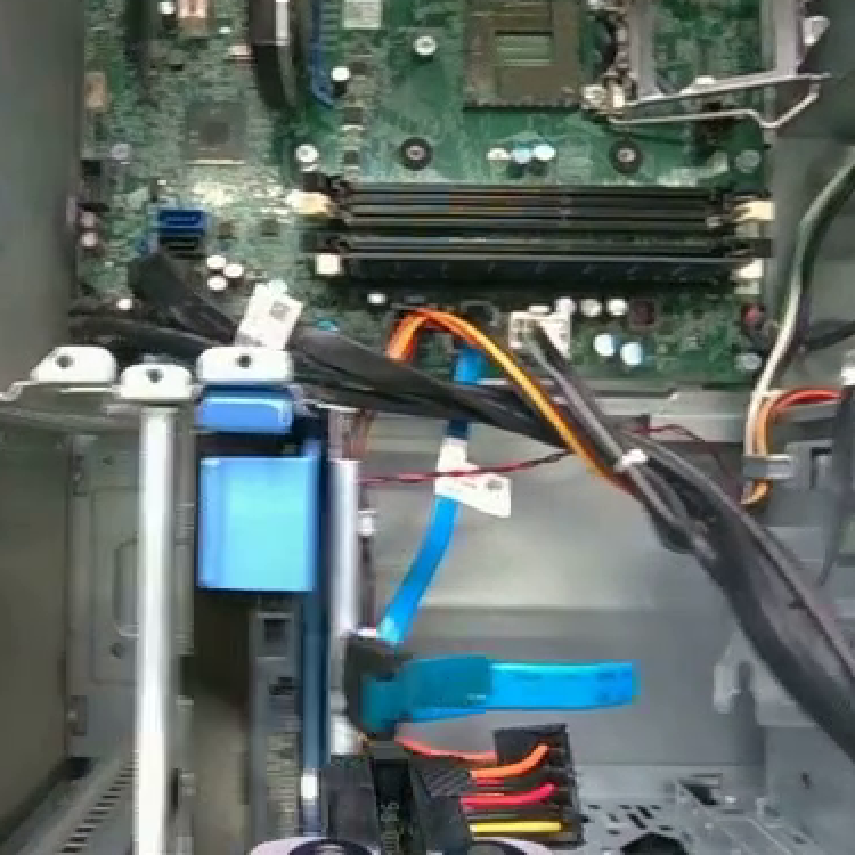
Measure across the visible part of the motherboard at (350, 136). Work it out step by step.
Actual span ≈ 24.5 cm
Endpoints: (86, 134), (765, 140)
Apparent span = √((765 - 86)² + (140 - 134)²) = 679 px
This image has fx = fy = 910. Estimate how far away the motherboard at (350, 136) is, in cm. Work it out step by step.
Distance = focal length · actual span / apparent span = 910 · 24.5 / 679 = 32.8 cm
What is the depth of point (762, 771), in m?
0.33
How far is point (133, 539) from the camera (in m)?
0.34
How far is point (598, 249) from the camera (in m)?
0.31
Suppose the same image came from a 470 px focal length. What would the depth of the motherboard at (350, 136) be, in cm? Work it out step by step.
Distance = focal length · actual span / apparent span = 470 · 24.5 / 679 = 17.0 cm
